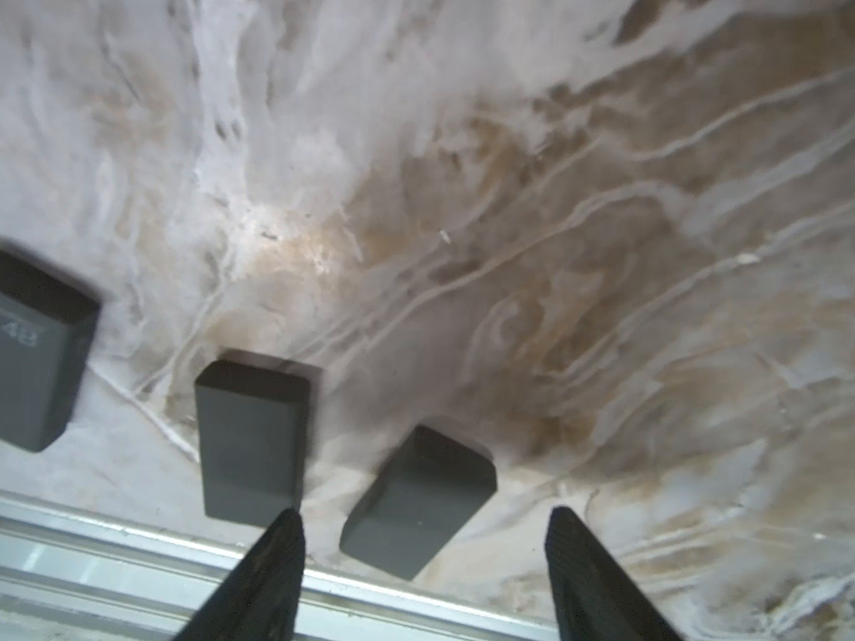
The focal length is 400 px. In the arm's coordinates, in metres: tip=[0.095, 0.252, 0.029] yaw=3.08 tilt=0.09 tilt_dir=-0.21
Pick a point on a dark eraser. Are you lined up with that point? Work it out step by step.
Dark eraser: at (415, 503)
Going straight down, the gripper lands at: (432, 500)
Offset right in the picture ≈ -0.005 m
Offset up in the picture ≈ -0.001 m
Picture right, in the arm's axes = (cos(yaw), sin(yaw)) = (cos(3.08), sin(3.08)) = (-0.998, 0.062)
Picture up, in the arm's axes = (-sin(yaw), cos(yaw)) = (-0.062, -0.998)
Move = offset right · picture right + offset up · picture up = -0.005 · (-0.998, 0.062) + (-0.001) · (-0.062, -0.998) = (0.005, 0.001) m
Goal = tip + move = (0.095, 0.252) + (0.005, 0.001) = (0.100, 0.253) m
Length of the move = √(0.005² + 0.001²) = 0.005 m
Lined up (within 0.02 m)? 0.005 < 0.02, so yes
